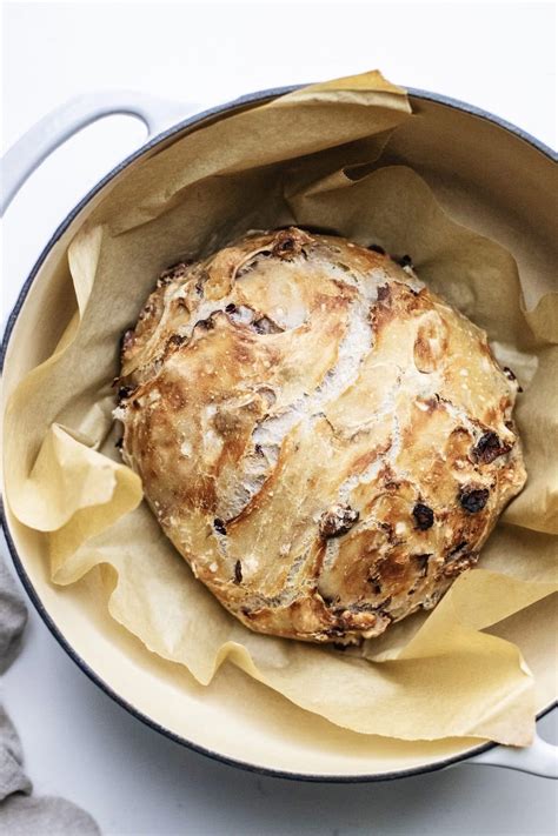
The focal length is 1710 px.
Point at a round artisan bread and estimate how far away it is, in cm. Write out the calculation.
Position in the image: (317, 433)
Edges: (183, 263), (444, 592)
Size in pixels = √((444 - 183)² + (592 - 263)²) = 420 px
Real size ≈ 19.5 cm
Depth = focal length · real size / size in pixels = 1710 · 19.5 / 420 = 79.4 cm
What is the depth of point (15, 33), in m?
0.880
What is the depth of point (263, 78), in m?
0.866
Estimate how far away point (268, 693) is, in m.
0.809
